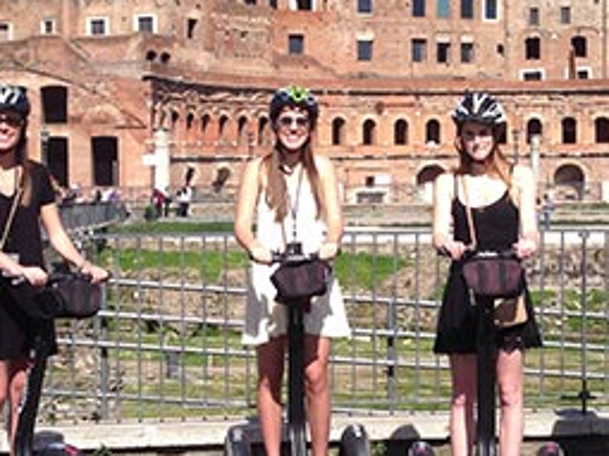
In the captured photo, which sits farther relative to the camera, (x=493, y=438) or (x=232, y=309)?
(x=232, y=309)

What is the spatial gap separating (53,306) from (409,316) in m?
12.9

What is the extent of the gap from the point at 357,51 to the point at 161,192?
2216 centimetres

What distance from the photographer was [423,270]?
21002mm

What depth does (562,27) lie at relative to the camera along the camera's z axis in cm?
6709

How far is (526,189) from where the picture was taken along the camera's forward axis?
643 centimetres

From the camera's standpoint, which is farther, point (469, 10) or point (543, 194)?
point (469, 10)

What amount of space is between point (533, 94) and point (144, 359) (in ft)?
177

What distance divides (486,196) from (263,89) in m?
52.0

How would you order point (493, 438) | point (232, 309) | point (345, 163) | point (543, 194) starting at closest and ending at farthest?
point (493, 438), point (232, 309), point (543, 194), point (345, 163)

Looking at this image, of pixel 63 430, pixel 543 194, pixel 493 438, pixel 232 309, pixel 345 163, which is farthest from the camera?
pixel 345 163

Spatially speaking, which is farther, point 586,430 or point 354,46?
point 354,46

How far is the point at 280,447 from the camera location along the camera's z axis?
263 inches

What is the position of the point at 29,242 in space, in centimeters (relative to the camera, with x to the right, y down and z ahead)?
(-127, 7, 652)

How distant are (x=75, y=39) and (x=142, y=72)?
145 inches

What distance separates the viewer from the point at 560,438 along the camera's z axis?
8.26 metres

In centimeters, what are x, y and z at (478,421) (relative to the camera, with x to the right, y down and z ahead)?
(78, 87, 624)

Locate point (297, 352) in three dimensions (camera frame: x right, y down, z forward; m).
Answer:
(-0.03, 0.56, 6.28)

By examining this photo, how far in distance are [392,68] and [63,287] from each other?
6038cm

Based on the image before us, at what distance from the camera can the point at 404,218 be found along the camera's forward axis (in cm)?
4340

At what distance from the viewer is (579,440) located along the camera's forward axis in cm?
828

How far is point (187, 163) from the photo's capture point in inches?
2122

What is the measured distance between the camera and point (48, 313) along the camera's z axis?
618 centimetres
